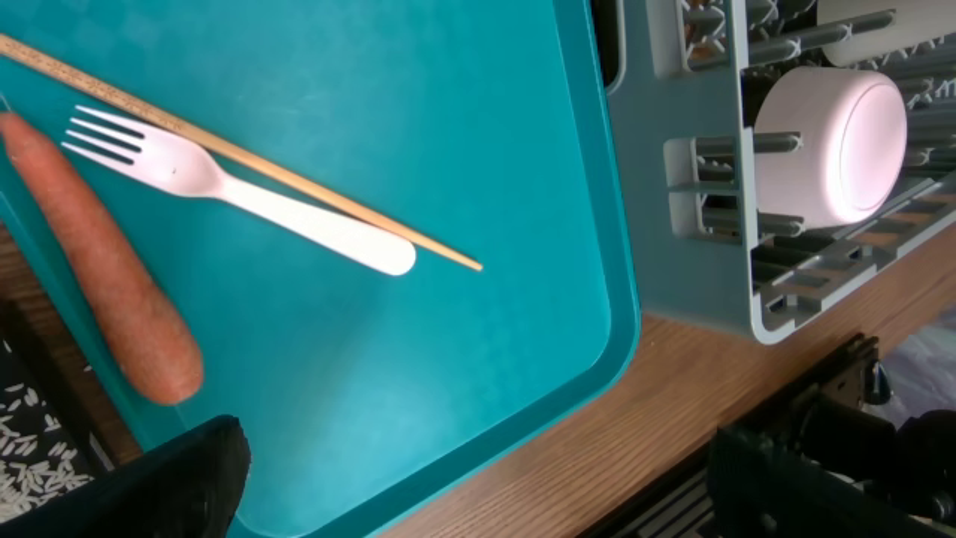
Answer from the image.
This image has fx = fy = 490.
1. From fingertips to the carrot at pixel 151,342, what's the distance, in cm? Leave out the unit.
17.7
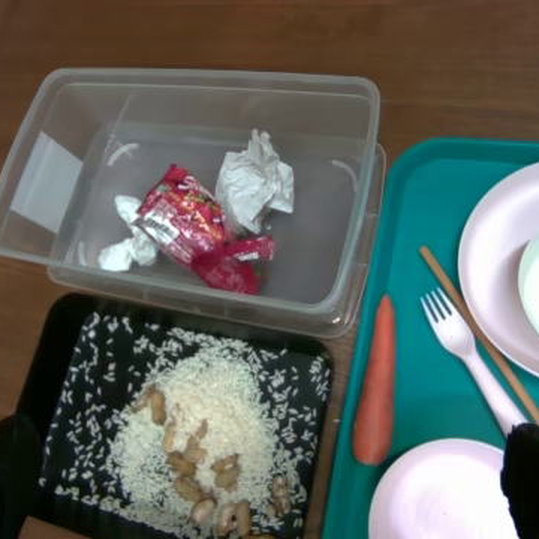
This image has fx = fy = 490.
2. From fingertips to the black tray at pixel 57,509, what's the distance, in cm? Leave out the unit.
42.1
